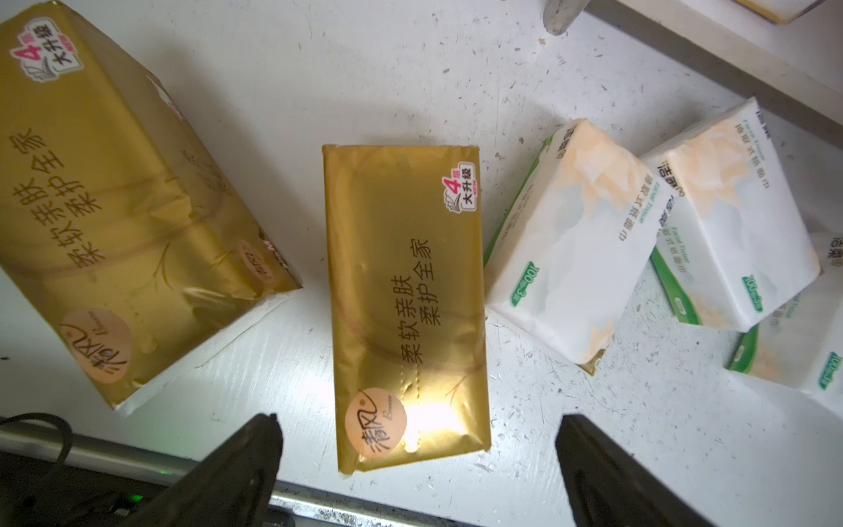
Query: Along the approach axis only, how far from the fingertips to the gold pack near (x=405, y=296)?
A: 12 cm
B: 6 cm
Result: B
